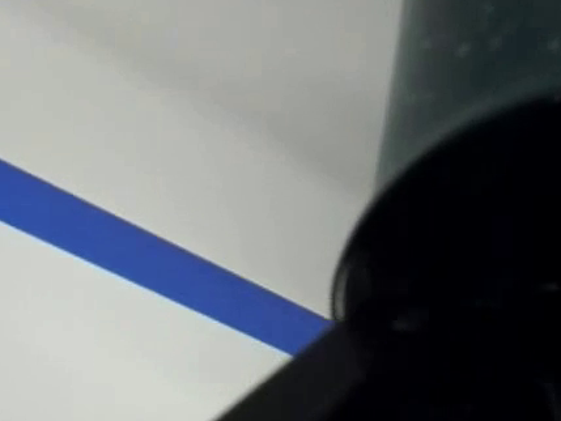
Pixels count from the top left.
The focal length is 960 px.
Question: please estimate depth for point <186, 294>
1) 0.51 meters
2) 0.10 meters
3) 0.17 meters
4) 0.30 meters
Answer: 4

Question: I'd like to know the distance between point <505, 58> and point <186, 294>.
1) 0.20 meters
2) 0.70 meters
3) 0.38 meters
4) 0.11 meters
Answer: 1

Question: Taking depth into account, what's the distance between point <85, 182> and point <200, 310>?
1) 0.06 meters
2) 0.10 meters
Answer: 1

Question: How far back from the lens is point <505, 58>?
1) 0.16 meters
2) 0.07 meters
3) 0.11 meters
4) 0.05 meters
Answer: 3

